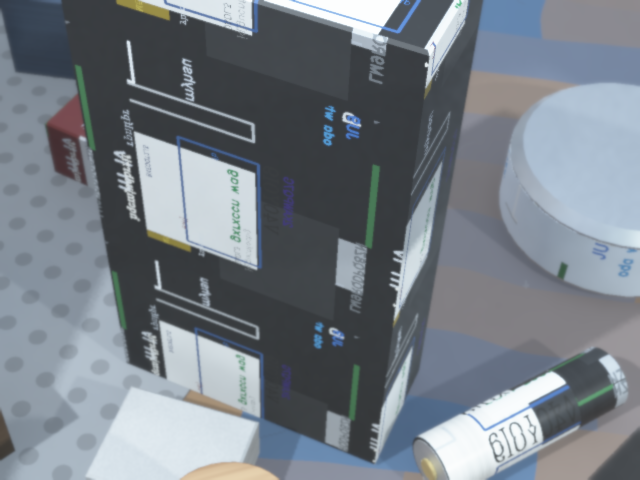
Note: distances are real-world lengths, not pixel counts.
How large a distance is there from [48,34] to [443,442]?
0.239 metres

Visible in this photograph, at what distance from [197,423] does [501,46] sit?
0.243 metres

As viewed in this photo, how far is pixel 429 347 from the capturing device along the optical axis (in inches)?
14.76

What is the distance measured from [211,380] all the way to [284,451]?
0.033 m

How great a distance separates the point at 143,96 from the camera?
26.5 cm

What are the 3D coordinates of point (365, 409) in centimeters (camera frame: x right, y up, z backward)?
(1.4, -5.0, -32.2)

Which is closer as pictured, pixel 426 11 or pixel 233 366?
pixel 426 11

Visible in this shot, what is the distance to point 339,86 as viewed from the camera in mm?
236

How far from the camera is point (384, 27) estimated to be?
0.734 feet

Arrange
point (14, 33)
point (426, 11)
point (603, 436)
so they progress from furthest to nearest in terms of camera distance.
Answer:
1. point (14, 33)
2. point (603, 436)
3. point (426, 11)

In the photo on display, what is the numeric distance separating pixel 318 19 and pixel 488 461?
16.1 centimetres

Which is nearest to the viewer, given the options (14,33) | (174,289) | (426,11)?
(426,11)

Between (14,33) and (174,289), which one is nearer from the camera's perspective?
(174,289)

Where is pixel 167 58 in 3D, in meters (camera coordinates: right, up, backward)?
(-0.036, 0.042, -0.252)

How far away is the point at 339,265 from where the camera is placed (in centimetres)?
27.9

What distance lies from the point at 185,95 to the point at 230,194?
31 mm

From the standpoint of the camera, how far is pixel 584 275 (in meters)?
0.384

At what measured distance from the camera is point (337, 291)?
0.287m

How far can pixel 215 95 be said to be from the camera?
0.254 metres

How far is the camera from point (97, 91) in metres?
0.272

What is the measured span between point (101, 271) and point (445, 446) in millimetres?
144

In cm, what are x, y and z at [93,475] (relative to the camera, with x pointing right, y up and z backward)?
(-6.6, -6.9, -31.6)

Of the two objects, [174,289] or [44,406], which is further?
[44,406]
